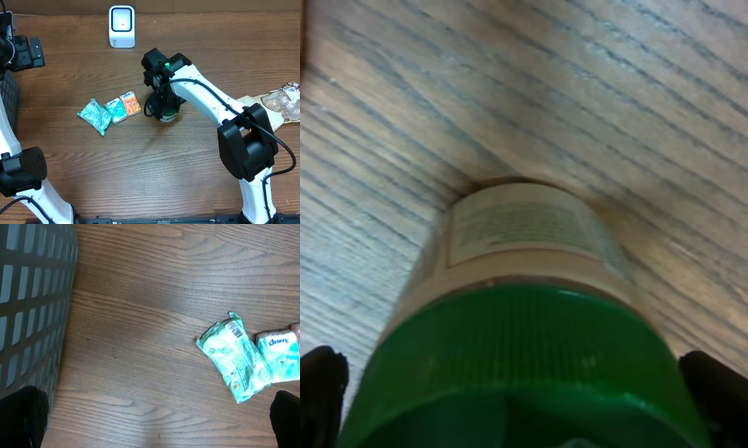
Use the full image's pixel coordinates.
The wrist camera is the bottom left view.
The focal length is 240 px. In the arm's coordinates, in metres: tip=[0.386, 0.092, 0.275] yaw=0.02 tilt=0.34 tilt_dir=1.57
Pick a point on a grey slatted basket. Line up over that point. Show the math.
Grey slatted basket: pixel (2, 294)
Spot straight below the gripper: (156, 317)
Error right in the image ≈ -0.101 m
Error up in the image ≈ 0.040 m
Image right, in the arm's axes = (cos(yaw), sin(yaw)) = (cos(0.02), sin(0.02)) = (1.000, 0.020)
Image up, in the arm's axes = (-sin(yaw), cos(yaw)) = (-0.020, 1.000)
Move = error right × image right + error up × image up = -0.101 × (1.000, 0.020) + 0.040 × (-0.020, 1.000) = (-0.102, 0.038) m
Goal = tip + move = (0.386, 0.092) + (-0.102, 0.038) = (0.284, 0.130) m
Distance to move = √((-0.102)² + 0.038²) = 0.109 m
Lined up to begin with (within 0.02 m)? 0.109 ≥ 0.02, so no
